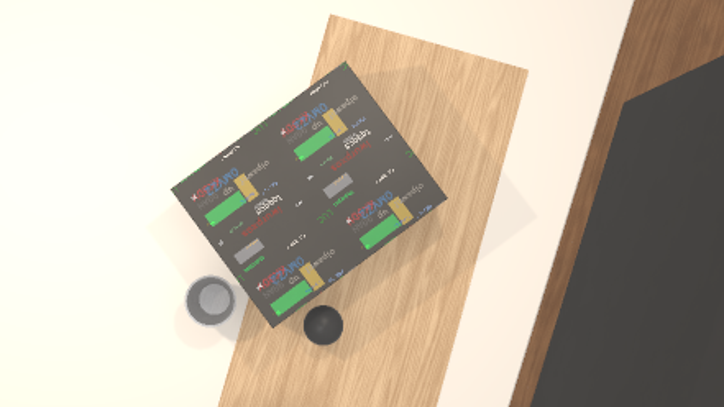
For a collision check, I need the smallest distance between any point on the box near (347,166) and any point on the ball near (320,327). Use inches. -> 0.4
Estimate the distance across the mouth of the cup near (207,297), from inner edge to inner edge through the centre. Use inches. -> 1.9
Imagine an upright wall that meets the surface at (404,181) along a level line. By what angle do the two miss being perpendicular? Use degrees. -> 0
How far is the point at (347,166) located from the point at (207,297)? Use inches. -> 8.5
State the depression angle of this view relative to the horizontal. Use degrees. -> 85
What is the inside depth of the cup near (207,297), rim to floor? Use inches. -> 1.5
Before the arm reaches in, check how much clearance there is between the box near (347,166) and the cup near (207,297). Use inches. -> 0.5
